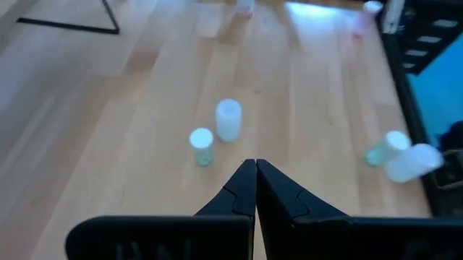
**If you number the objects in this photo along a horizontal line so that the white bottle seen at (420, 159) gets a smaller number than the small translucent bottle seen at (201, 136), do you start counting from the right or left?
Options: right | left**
right

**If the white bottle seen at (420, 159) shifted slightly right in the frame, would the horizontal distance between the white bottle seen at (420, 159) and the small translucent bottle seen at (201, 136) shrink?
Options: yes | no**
no

